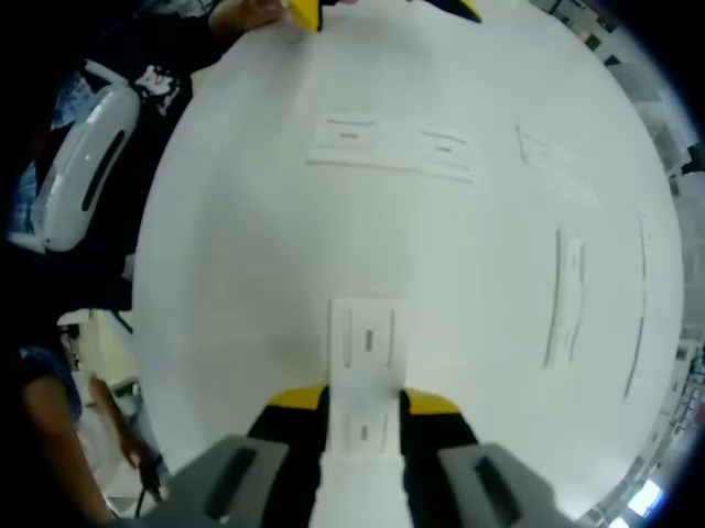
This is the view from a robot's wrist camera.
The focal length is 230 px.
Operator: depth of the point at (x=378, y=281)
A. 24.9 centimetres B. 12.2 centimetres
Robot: B.
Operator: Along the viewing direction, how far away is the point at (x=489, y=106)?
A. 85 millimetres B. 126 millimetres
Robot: B.
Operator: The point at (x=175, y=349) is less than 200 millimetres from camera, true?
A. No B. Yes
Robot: B.
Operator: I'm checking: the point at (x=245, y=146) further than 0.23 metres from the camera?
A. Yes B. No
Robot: B.
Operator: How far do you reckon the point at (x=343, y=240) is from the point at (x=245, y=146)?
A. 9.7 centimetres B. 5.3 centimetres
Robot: A.
